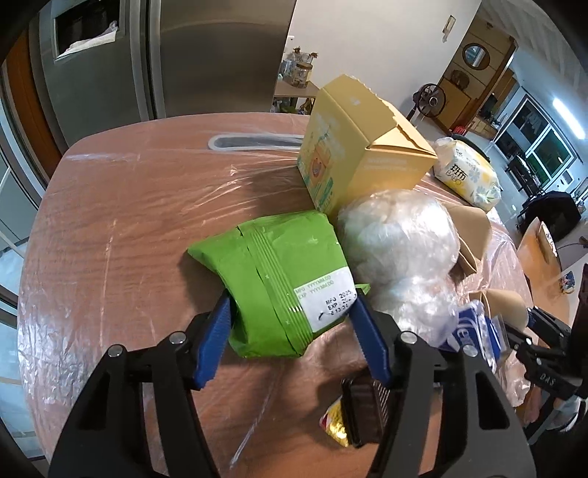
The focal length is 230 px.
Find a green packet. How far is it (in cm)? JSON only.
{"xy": [283, 279], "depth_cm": 11.0}
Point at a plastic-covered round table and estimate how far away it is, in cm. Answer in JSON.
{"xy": [121, 205], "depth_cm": 15.2}
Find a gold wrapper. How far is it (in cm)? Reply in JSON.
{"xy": [336, 424], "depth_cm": 9.9}
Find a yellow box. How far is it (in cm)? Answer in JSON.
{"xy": [352, 146], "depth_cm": 12.7}
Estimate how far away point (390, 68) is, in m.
1.411
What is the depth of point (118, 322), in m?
0.112
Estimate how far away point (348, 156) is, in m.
0.133
